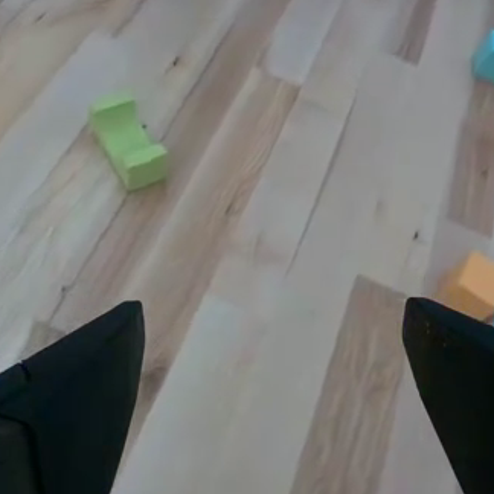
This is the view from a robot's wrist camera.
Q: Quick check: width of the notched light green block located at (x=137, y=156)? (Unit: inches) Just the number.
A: 1.2
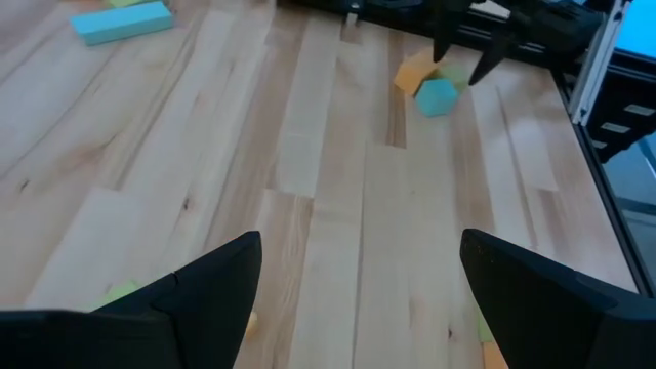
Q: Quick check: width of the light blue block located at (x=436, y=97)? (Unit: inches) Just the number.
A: 1.8
